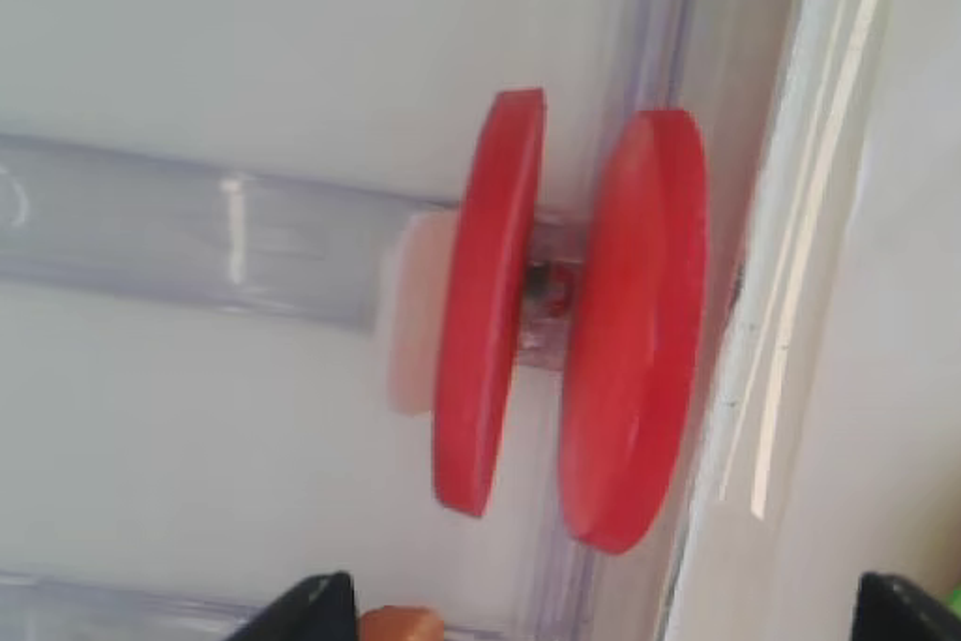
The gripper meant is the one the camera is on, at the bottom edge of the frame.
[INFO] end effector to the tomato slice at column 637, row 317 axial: 3.9 centimeters
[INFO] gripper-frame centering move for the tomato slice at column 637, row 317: 0.6 centimeters to the right, 2.9 centimeters up
